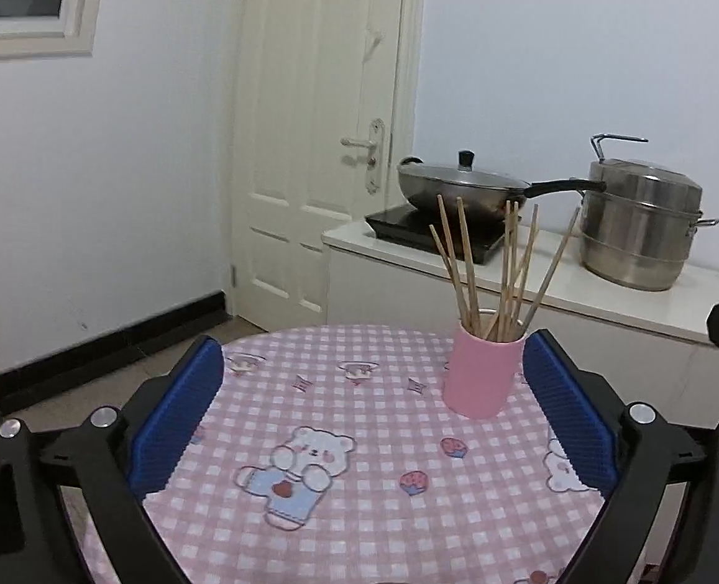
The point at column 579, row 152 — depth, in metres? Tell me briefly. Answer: 0.87m or so.
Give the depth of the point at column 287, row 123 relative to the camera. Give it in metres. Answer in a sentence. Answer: The depth is 1.39m.
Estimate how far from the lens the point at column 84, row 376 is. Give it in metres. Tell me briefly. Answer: Around 1.30m.
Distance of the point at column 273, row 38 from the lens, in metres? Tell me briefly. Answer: Maybe 1.29m.
